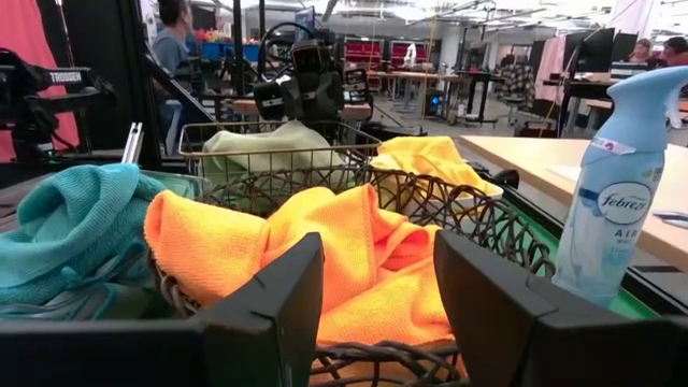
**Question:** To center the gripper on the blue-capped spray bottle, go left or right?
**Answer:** Right.

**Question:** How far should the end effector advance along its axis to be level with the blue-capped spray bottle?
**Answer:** About 201 mm.

